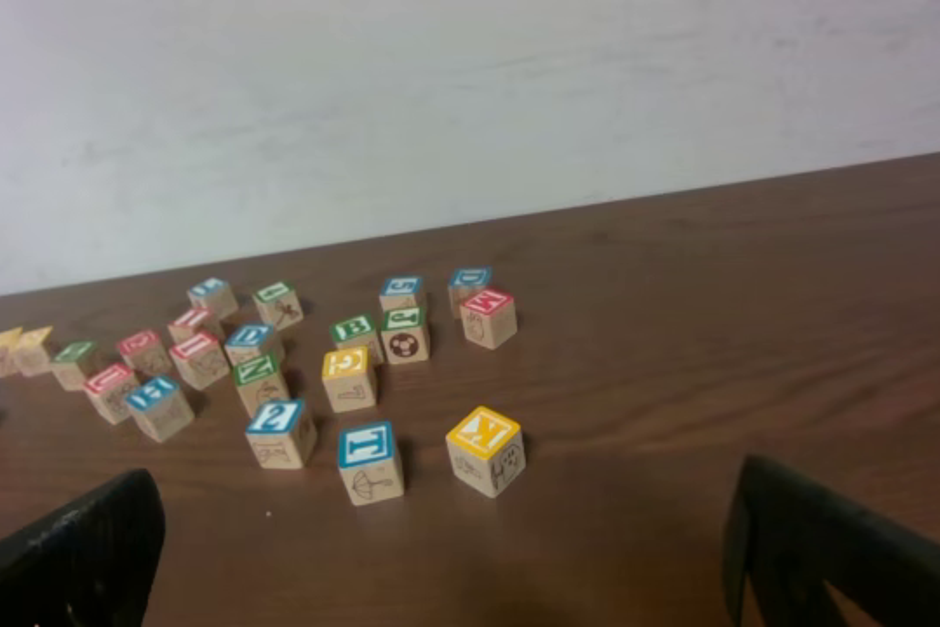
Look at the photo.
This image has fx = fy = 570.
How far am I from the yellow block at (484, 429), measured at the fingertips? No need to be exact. 21 cm
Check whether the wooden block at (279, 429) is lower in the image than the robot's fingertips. no
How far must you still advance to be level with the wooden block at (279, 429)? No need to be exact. 20 cm
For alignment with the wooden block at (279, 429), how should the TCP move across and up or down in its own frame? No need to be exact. 9 cm left, 13 cm down
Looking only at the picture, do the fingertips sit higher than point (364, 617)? yes
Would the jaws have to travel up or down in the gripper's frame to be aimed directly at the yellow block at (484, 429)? down
